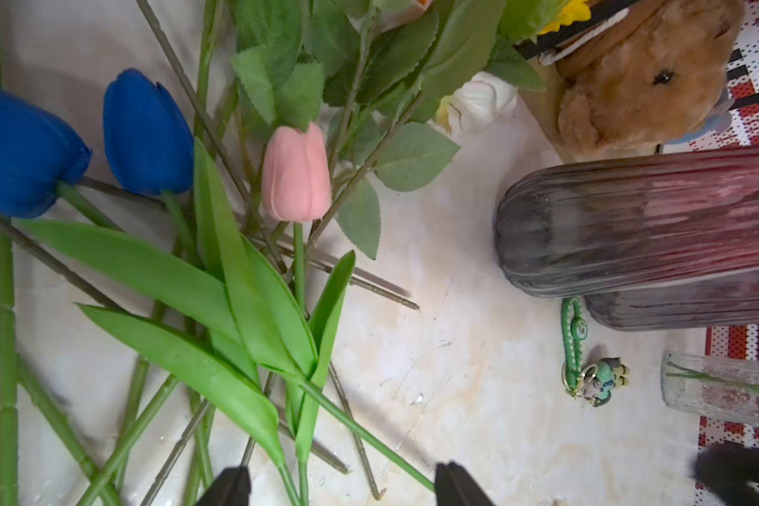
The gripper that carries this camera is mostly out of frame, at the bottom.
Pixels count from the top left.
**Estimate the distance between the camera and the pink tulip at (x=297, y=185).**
Approximately 6.6 inches

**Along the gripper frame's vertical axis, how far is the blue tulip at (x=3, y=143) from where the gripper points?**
Up 2.9 inches

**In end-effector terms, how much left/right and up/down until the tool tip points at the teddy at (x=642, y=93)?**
Right 9.8 inches and up 3.2 inches

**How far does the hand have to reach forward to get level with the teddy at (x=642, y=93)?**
Approximately 10.7 inches

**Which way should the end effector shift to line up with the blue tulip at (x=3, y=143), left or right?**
Left

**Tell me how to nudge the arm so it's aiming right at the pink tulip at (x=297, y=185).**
Left 0.8 inches and up 1.9 inches

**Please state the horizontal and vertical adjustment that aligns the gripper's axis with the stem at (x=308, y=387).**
Left 0.6 inches and down 1.5 inches

